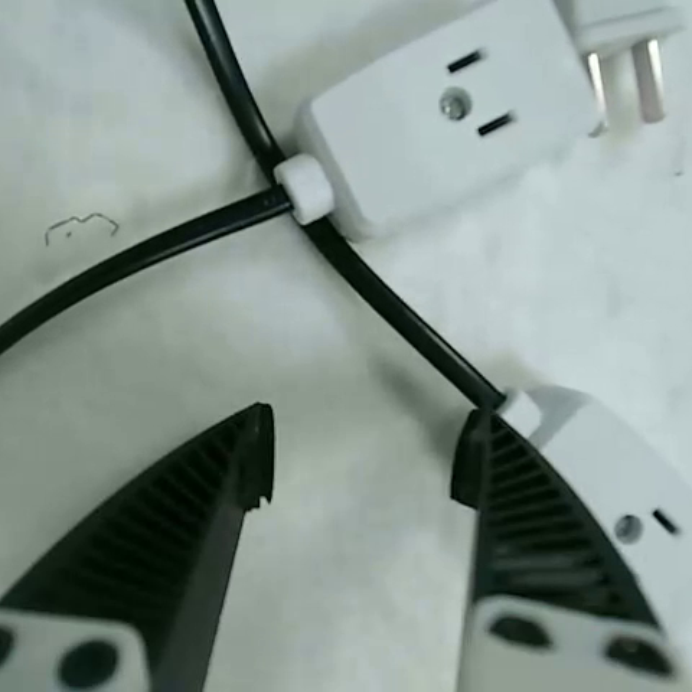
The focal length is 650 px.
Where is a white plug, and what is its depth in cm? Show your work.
Location: (464, 107)
Opposite edges: (327, 178), (576, 49)
Size in pixels = √((576 - 327)² + (178 - 49)²) = 280 px
Real size ≈ 5.1 cm
Distance = focal length · real size / size in pixels = 650 · 5.1 / 280 = 11.8 cm
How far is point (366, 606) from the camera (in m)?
0.141
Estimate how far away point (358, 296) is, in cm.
13.7
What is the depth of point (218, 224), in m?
0.120
